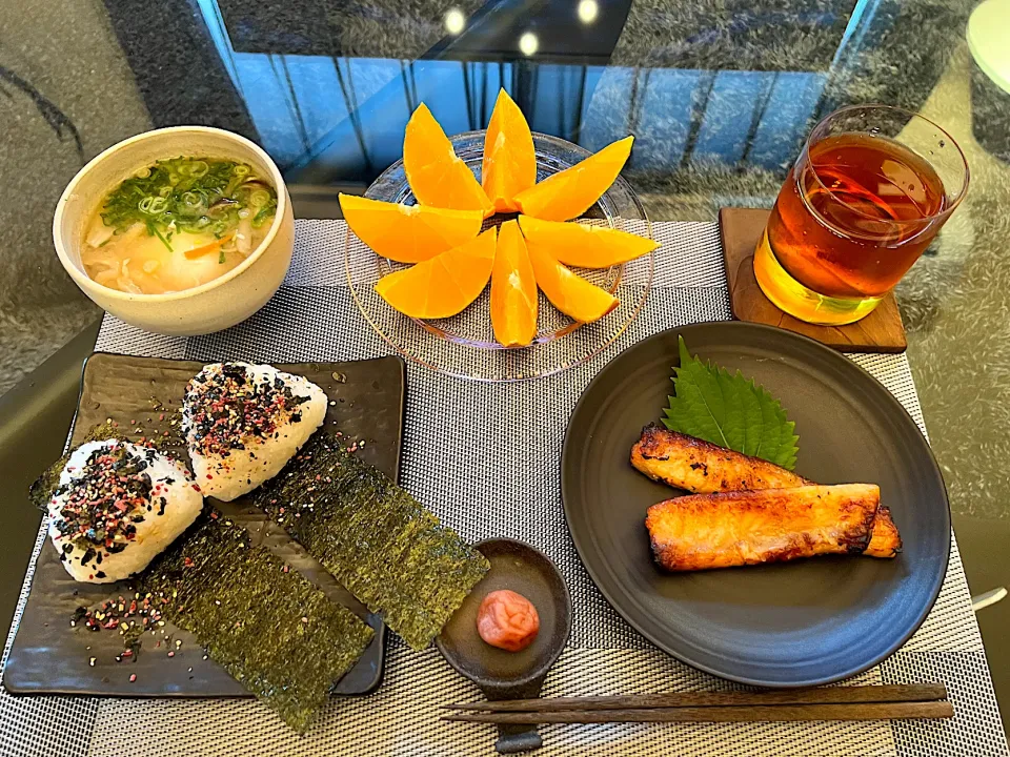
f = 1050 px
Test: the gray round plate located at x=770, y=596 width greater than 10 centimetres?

Yes

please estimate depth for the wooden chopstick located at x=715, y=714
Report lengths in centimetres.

Approximately 43.9 centimetres

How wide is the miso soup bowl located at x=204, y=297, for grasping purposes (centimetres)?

Approximately 11.4 centimetres

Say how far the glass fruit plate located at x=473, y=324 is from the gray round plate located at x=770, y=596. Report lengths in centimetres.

Approximately 19.6 centimetres

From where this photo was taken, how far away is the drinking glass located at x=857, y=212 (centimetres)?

Approximately 47.8 centimetres

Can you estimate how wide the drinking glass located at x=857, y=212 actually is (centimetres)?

Approximately 7.4 centimetres

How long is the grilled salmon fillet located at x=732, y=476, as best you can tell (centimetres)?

Approximately 12.9 centimetres

